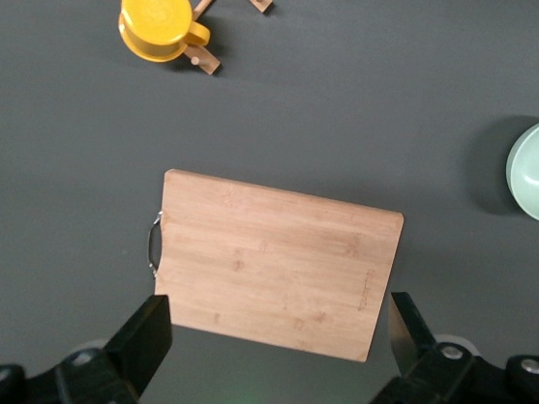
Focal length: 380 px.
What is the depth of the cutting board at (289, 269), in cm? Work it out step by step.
Actual span ~ 32.4 cm
Edge pixels: (163, 245), (385, 288)
Apparent span = sqrt((385 - 163)**2 + (288 - 245)**2) = 226 px
Depth = focal length * actual span / apparent span = 380 * 32.4 / 226 = 54.5 cm
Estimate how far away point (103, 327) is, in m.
0.592
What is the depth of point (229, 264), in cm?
53.8
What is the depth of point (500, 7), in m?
0.447
